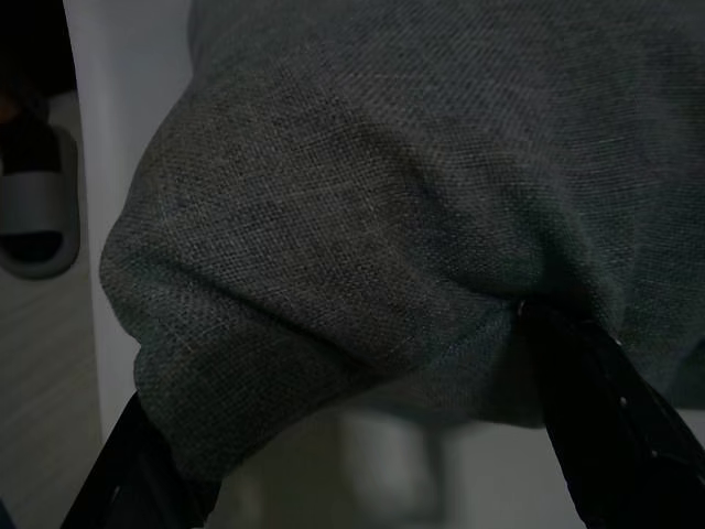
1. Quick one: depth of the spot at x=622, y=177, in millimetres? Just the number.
91
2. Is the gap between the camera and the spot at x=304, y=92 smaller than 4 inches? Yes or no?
yes
